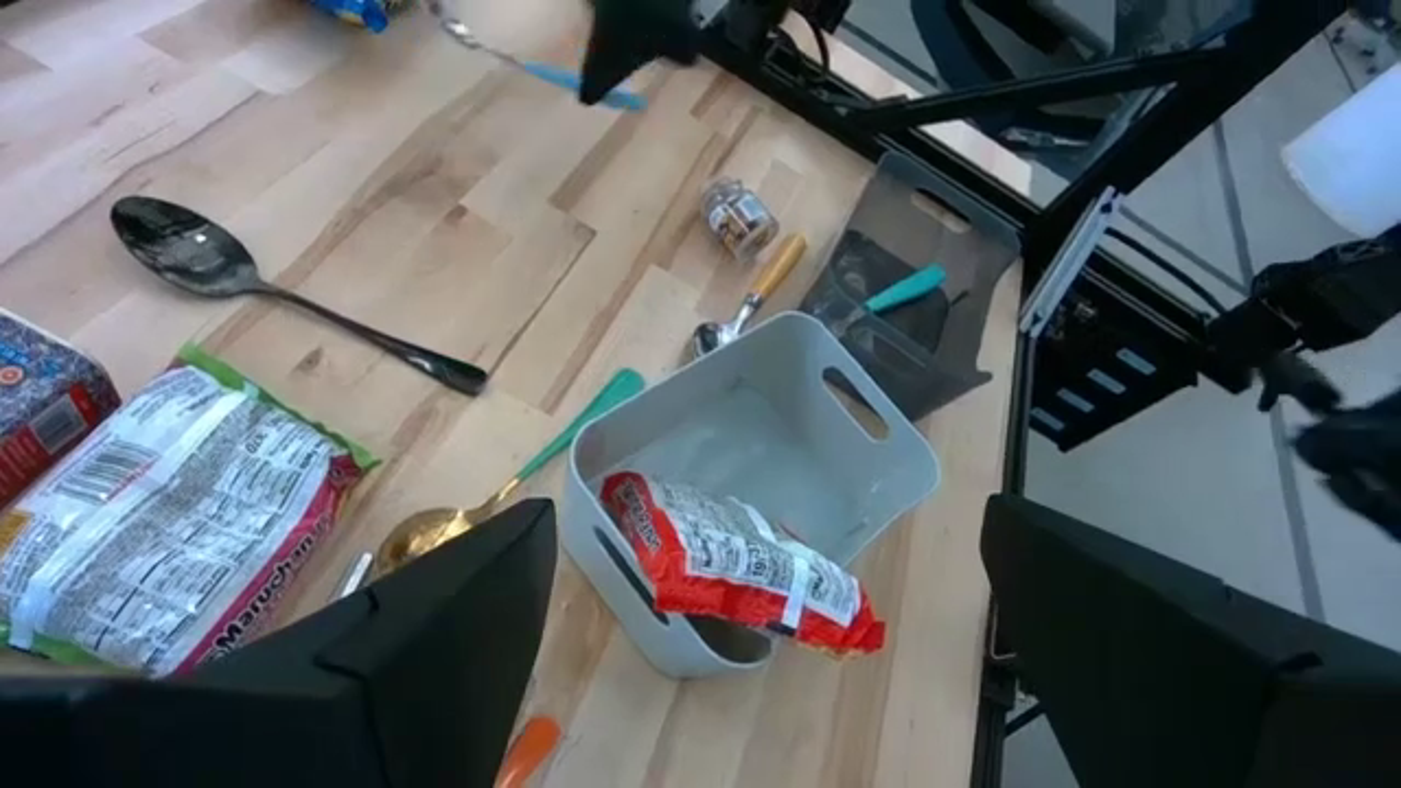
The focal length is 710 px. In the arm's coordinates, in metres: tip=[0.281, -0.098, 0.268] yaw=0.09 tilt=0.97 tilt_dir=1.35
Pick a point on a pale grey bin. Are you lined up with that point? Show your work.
Pale grey bin: at (740, 427)
Going straight down, the gripper lands at: (490, 733)
Error right in the picture ≈ 0.134 m
Error up in the picture ≈ 0.190 m
Picture right, in the arm's axes = (cos(yaw), sin(yaw)) = (cos(0.09), sin(0.09)) = (0.996, 0.090)
Picture up, in the arm's axes = (-sin(yaw), cos(yaw)) = (-0.090, 0.996)
Move = error right × picture right + error up × picture up = 0.134 × (0.996, 0.090) + 0.190 × (-0.090, 0.996) = (0.116, 0.201) m
Goal = tip + move = (0.281, -0.098) + (0.116, 0.201) = (0.397, 0.103) m
Length of the move = √(0.116² + 0.201²) = 0.232 m
Lined up (within 0.02 m)? 0.232 ≥ 0.02, so no
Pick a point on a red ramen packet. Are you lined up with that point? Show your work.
Red ramen packet: at (736, 572)
Going straight down, the gripper lands at: (490, 733)
Error right in the picture ≈ 0.079 m
Error up in the picture ≈ 0.055 m
Picture right, in the arm's axes = (cos(yaw), sin(yaw)) = (cos(0.09), sin(0.09)) = (0.996, 0.090)
Picture up, in the arm's axes = (-sin(yaw), cos(yaw)) = (-0.090, 0.996)
Move = error right × picture right + error up × picture up = 0.079 × (0.996, 0.090) + 0.055 × (-0.090, 0.996) = (0.074, 0.062) m
Goal = tip + move = (0.281, -0.098) + (0.074, 0.062) = (0.355, -0.036) m
Length of the move = √(0.074² + 0.062²) = 0.097 m
Lined up (within 0.02 m)? 0.097 ≥ 0.02, so no
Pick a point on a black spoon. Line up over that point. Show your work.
Black spoon: at (178, 241)
Going straight down, the gripper lands at: (490, 733)
Error right in the picture ≈ -0.196 m
Error up in the picture ≈ 0.221 m
Picture right, in the arm's axes = (cos(yaw), sin(yaw)) = (cos(0.09), sin(0.09)) = (0.996, 0.090)
Picture up, in the arm's axes = (-sin(yaw), cos(yaw)) = (-0.090, 0.996)
Move = error right × picture right + error up × picture up = -0.196 × (0.996, 0.090) + 0.221 × (-0.090, 0.996) = (-0.215, 0.202) m
Goal = tip + move = (0.281, -0.098) + (-0.215, 0.202) = (0.066, 0.104) m
Length of the move = √((-0.215)² + 0.202²) = 0.295 m
Lined up already (within 0.02 m)? 0.295 ≥ 0.02, so no
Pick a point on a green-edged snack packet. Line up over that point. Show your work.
Green-edged snack packet: at (163, 535)
Going straight down, the gripper lands at: (490, 733)
Error right in the picture ≈ -0.146 m
Error up in the picture ≈ 0.062 m
Picture right, in the arm's axes = (cos(yaw), sin(yaw)) = (cos(0.09), sin(0.09)) = (0.996, 0.090)
Picture up, in the arm's axes = (-sin(yaw), cos(yaw)) = (-0.090, 0.996)
Move = error right × picture right + error up × picture up = -0.146 × (0.996, 0.090) + 0.062 × (-0.090, 0.996) = (-0.151, 0.049) m
Goal = tip + move = (0.281, -0.098) + (-0.151, 0.049) = (0.130, -0.049) m
Length of the move = √((-0.151)² + 0.049²) = 0.159 m
Lined up already (within 0.02 m)? 0.159 ≥ 0.02, so no
